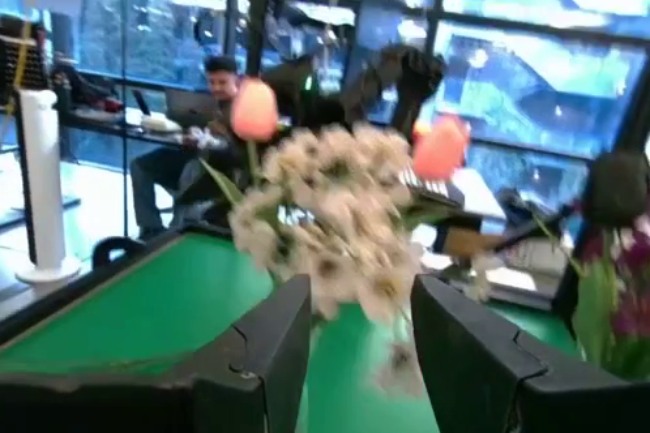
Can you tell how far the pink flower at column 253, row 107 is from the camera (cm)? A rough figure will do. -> About 33 cm.
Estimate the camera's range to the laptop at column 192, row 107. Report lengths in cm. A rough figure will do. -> About 244 cm.
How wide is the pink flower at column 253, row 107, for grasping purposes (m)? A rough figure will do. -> About 0.04 m.
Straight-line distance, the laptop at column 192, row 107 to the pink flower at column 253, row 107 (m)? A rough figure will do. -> About 2.30 m.
